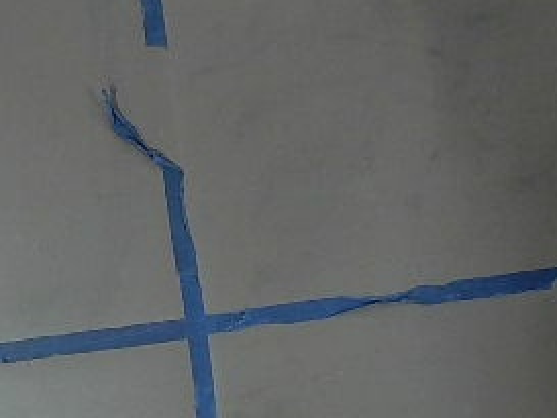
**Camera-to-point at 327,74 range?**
46.3 cm

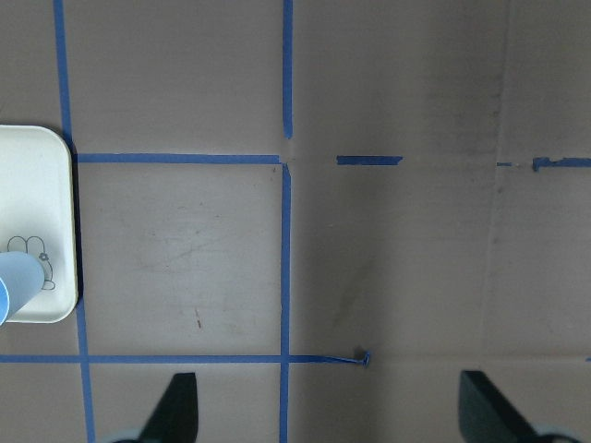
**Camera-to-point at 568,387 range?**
53.6 cm

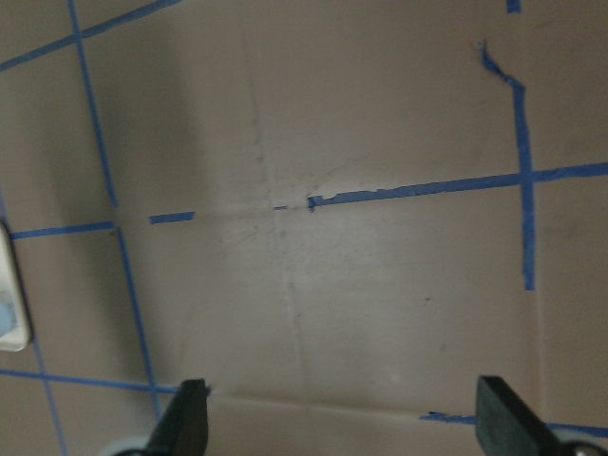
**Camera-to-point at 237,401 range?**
56.6 cm

